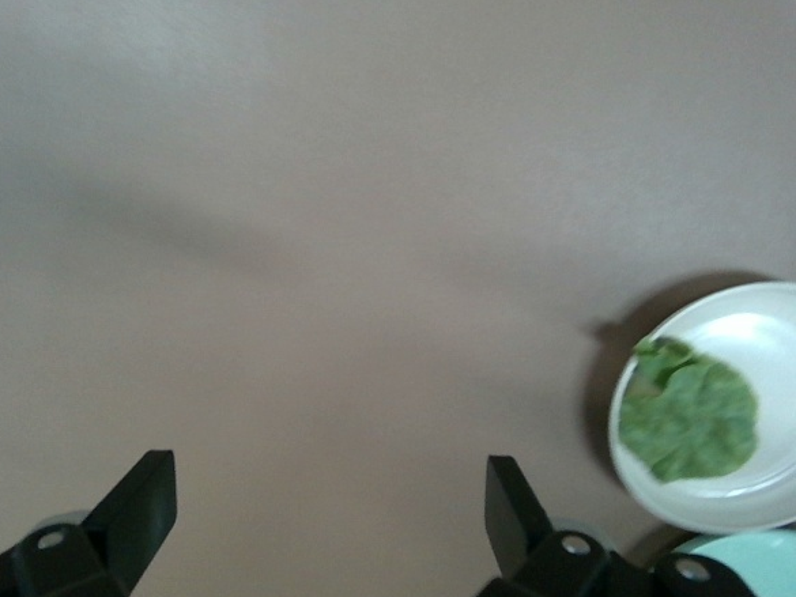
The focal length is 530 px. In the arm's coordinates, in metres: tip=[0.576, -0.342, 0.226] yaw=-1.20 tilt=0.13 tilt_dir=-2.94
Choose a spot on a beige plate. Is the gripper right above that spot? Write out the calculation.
Beige plate: at (755, 331)
Where the gripper would land: (357, 297)
Error right in the picture ~ 0.291 m
Error up in the picture ~ -0.027 m
Picture right, in the arm's axes = (cos(yaw), sin(yaw)) = (cos(-1.20), sin(-1.20)) = (0.362, -0.932)
Picture up, in the arm's axes = (-sin(yaw), cos(yaw)) = (0.932, 0.362)
Move = error right * picture right + error up * picture up = 0.291 * (0.362, -0.932) + (-0.027) * (0.932, 0.362) = (0.080, -0.281) m
Target = tip + move = (0.576, -0.342) + (0.080, -0.281) = (0.656, -0.623) m
Length of the move = sqrt(0.080**2 + (-0.281)**2) = 0.292 m
Lined up (within 0.02 m)? 0.292 >= 0.02, so no
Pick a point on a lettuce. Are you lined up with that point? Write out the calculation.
Lettuce: at (687, 418)
Where the gripper would land: (357, 297)
Error right in the picture ~ 0.238 m
Error up in the picture ~ -0.086 m
Picture right, in the arm's axes = (cos(yaw), sin(yaw)) = (cos(-1.20), sin(-1.20)) = (0.362, -0.932)
Picture up, in the arm's axes = (-sin(yaw), cos(yaw)) = (0.932, 0.362)
Move = error right * picture right + error up * picture up = 0.238 * (0.362, -0.932) + (-0.086) * (0.932, 0.362) = (0.006, -0.253) m
Target = tip + move = (0.576, -0.342) + (0.006, -0.253) = (0.582, -0.595) m
Length of the move = sqrt(0.006**2 + (-0.253)**2) = 0.253 m
Lined up (within 0.02 m)? 0.253 >= 0.02, so no
